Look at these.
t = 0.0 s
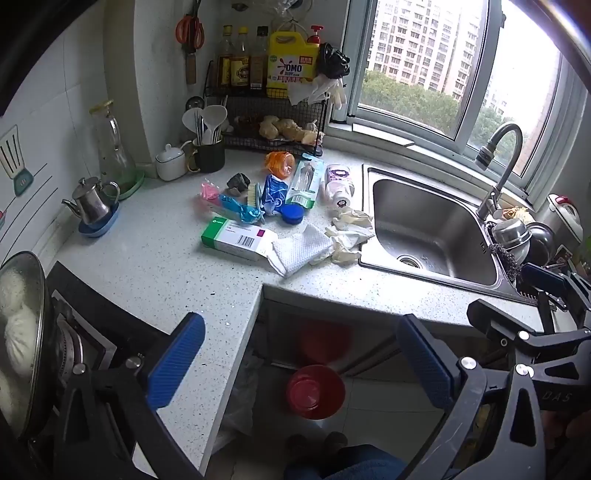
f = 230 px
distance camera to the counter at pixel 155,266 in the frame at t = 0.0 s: 34.5cm
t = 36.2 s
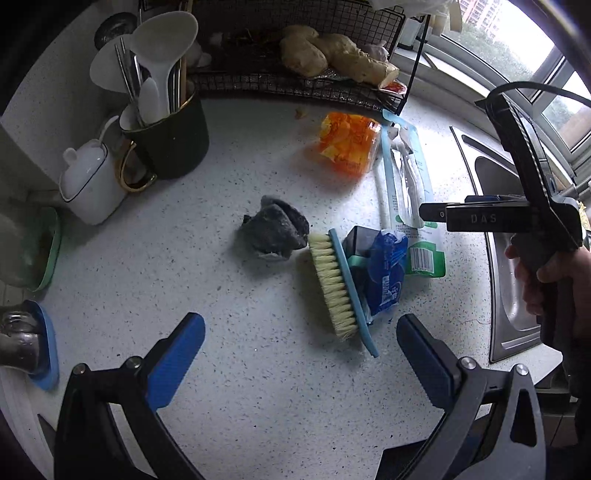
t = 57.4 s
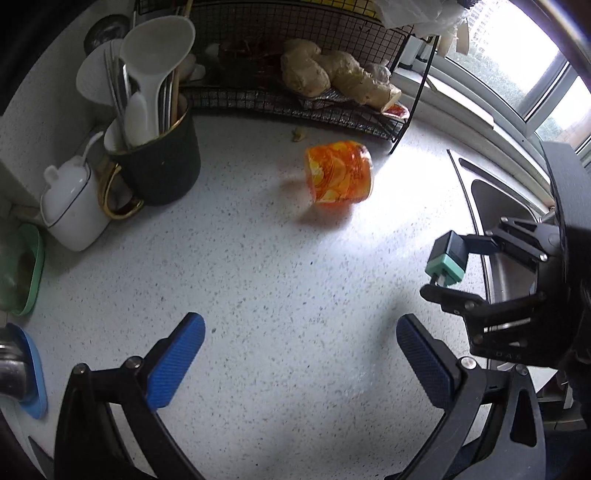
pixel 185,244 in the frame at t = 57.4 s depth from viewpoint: 20.1cm
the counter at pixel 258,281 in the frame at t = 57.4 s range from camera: 20.1cm
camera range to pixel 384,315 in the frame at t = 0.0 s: 33.8cm
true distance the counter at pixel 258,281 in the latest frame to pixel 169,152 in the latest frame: 14.0cm
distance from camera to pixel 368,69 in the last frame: 24.4cm
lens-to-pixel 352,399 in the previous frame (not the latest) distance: 17.7cm
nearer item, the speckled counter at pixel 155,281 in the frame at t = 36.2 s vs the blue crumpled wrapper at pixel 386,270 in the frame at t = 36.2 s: the blue crumpled wrapper
